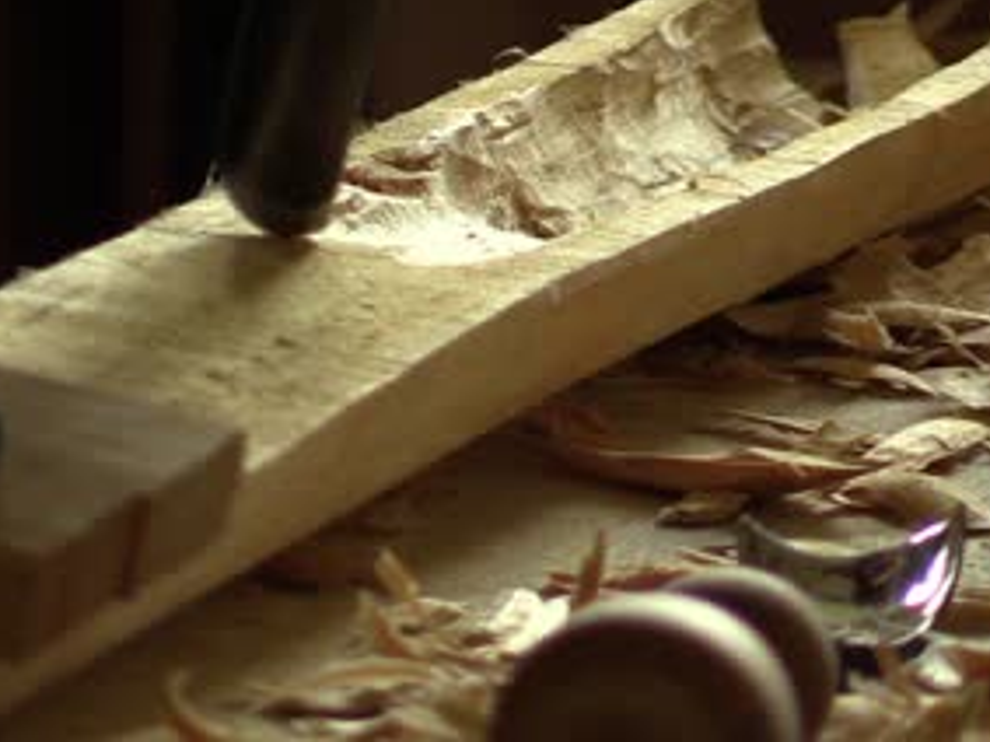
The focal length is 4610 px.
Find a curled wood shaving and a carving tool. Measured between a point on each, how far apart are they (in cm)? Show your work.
Curled wood shaving: at (676, 467), depth ≈ 99.5 cm
Carving tool: at (302, 50), depth ≈ 97.2 cm
Offset in the image plane ≈ 11.9 cm
Depth offset = 99.5 - 97.2 = 2.3 cm
Straight-line distance = √(offset in the image plane² + depth offset²) = √(11.9² + 2.3²) = 12.1 cm
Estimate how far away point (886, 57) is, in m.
1.272
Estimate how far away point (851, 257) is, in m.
1.147
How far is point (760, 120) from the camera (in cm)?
122.6
